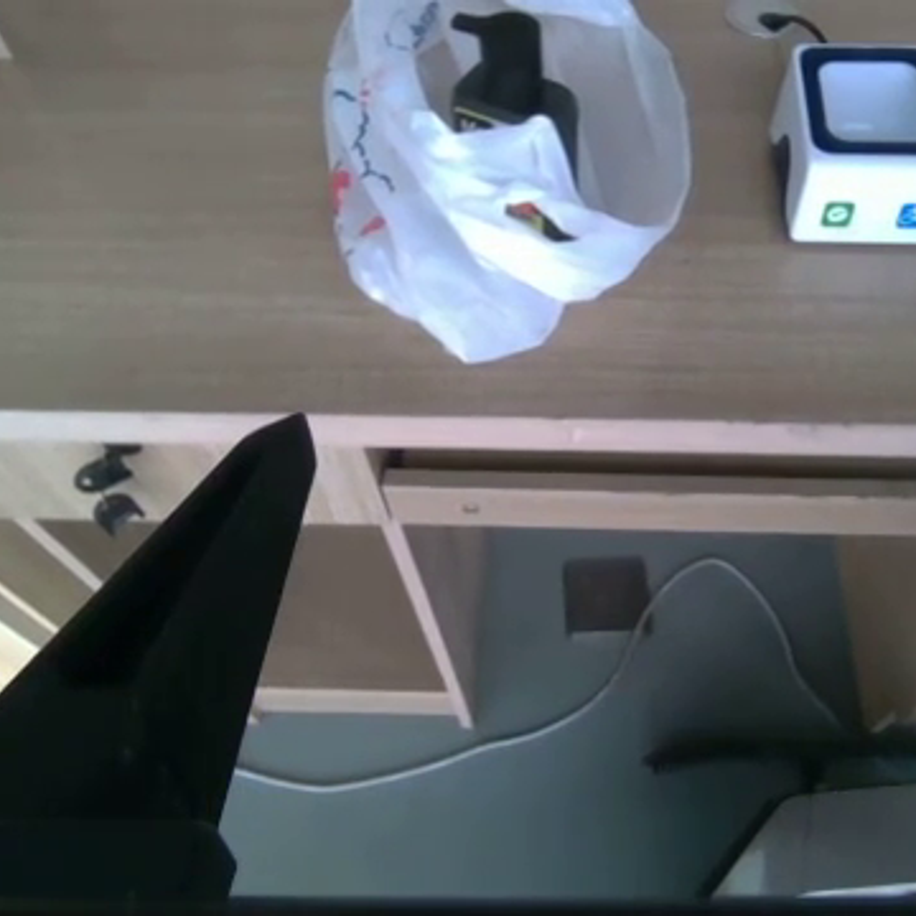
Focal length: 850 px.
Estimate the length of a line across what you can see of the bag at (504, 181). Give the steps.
Real span ≈ 20.8 cm
Edges: (332, 181), (688, 181)
Span in pixels = 688 - 332 = 356 px
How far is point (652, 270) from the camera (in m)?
0.49
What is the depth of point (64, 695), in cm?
8.1
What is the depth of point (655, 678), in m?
1.06
